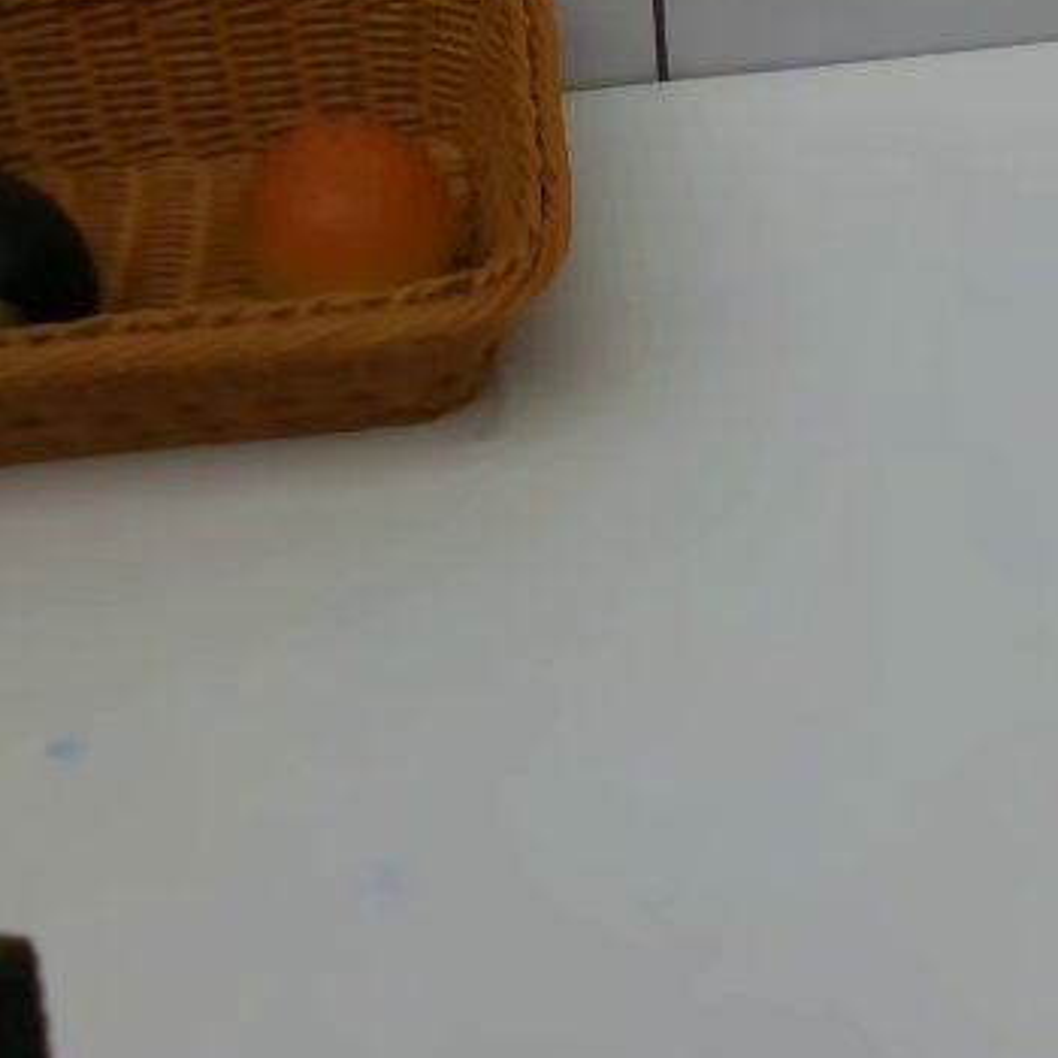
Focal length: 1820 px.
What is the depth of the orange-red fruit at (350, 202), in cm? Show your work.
Physical size ≈ 6.0 cm
Edges: (249, 212), (448, 194)
Size in the image = √((448 − 249)² + (212 − 194)²) = 200 px
Depth = focal length × physical size / size in the image = 1820 × 6.0 / 200 = 54.6 cm
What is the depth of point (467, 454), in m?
0.55
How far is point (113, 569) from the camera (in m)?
0.52
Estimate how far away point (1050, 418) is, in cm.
53.8
